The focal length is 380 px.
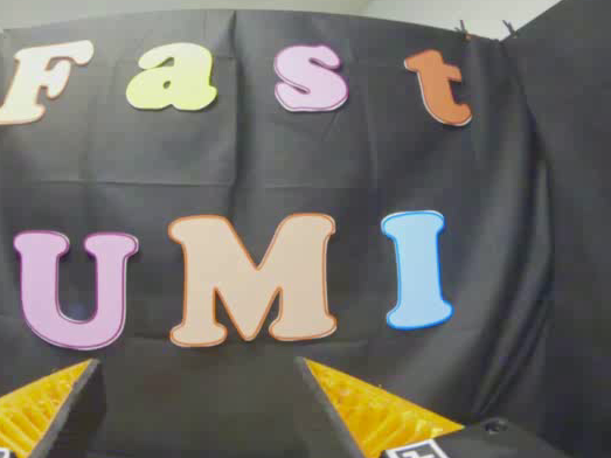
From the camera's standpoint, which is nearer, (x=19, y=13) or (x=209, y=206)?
(x=209, y=206)

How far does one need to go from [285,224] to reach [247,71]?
51.8 centimetres

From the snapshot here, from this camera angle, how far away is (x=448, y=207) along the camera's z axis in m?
0.923

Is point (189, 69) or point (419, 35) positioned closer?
point (189, 69)

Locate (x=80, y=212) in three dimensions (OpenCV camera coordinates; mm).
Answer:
(-528, -43, 792)

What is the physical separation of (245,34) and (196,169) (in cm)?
56.2

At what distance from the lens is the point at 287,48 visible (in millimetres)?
1034

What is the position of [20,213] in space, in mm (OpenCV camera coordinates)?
(-691, -39, 751)

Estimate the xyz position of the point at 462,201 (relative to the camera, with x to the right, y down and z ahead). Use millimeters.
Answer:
(408, -74, 928)

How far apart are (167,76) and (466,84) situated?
0.910 metres

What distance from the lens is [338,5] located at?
2.638 m

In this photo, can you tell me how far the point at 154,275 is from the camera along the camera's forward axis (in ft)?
2.586

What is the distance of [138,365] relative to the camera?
0.726 m

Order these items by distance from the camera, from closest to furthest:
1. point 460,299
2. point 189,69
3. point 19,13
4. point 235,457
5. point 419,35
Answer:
point 235,457, point 460,299, point 189,69, point 419,35, point 19,13

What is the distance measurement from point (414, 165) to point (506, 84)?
51.7cm

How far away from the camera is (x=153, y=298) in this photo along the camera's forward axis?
774 millimetres

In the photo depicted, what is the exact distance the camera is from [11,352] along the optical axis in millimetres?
652

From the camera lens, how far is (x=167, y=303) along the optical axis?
0.777 m

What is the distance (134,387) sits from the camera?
71.1 centimetres

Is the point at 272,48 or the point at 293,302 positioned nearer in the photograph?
the point at 293,302

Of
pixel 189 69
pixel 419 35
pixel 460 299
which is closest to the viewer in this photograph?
pixel 460 299

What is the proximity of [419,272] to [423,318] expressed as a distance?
0.120 m

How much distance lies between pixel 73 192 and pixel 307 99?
673 millimetres
